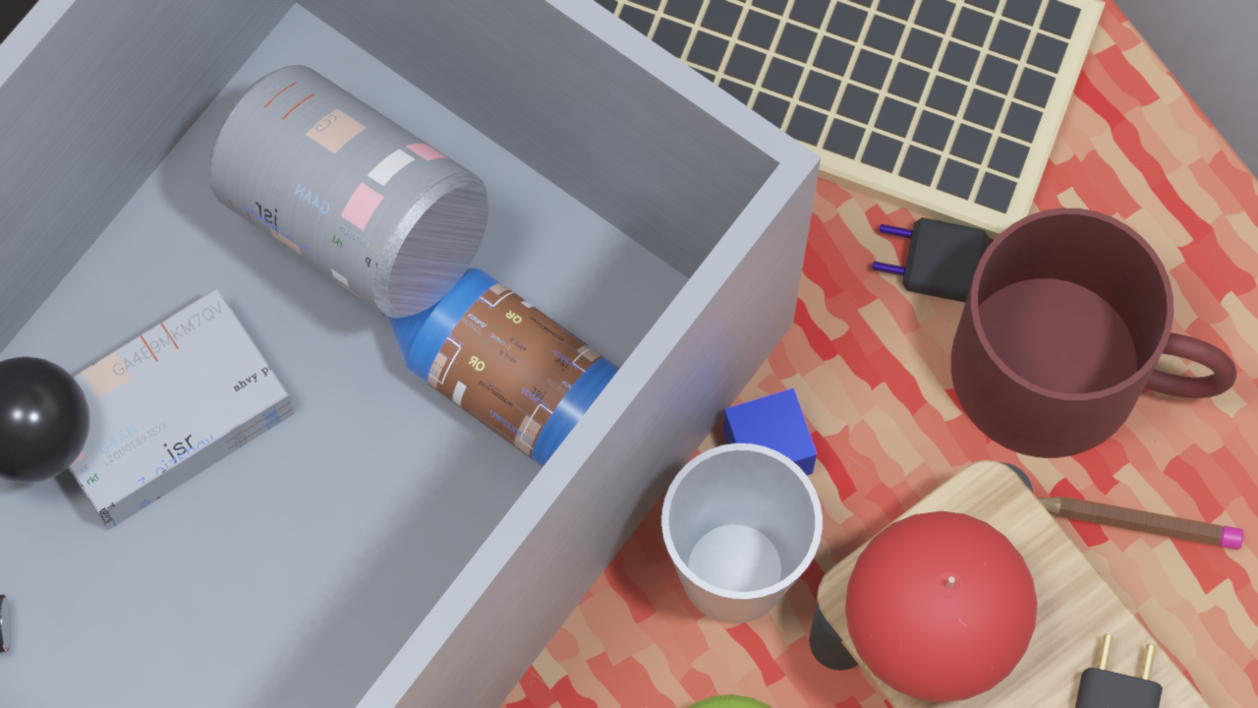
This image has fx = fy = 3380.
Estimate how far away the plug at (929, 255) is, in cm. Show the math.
Actual span ≈ 3.6 cm
Opposite edges: (922, 293), (936, 220)
Span in pixels = √((936 − 922)² + (293 − 220)²) = 74 px
Depth = focal length × actual span ÷ span in pixels = 3380 × 3.6 ÷ 74 = 164.4 cm
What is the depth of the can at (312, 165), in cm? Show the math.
Actual span ≈ 12.7 cm
Opposite edges: (229, 110), (466, 268)
Span in pixels = √((466 − 229)² + (268 − 110)²) = 285 px
Depth = focal length × actual span ÷ span in pixels = 3380 × 12.7 ÷ 285 = 150.6 cm
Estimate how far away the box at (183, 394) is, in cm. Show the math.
Actual span ≈ 10.1 cm
Opposite edges: (68, 467), (257, 349)
Span in pixels = √((257 − 68)² + (467 − 349)²) = 223 px
Depth = focal length × actual span ÷ span in pixels = 3380 × 10.1 ÷ 223 = 153.1 cm
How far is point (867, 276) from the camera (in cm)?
160.0
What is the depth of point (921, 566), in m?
1.417
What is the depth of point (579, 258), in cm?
159.9
